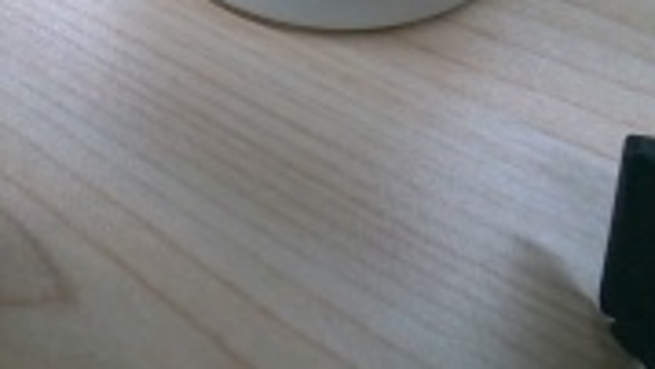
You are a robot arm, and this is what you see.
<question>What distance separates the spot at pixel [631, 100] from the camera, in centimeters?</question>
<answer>12.3</answer>
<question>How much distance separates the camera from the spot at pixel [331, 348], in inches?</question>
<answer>4.0</answer>
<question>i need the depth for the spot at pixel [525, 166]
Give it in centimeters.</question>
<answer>11.6</answer>
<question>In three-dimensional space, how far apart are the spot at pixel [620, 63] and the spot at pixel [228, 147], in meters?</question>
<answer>0.060</answer>
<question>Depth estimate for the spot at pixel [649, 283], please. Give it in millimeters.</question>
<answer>87</answer>
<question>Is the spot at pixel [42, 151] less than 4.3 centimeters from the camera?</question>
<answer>Nope</answer>
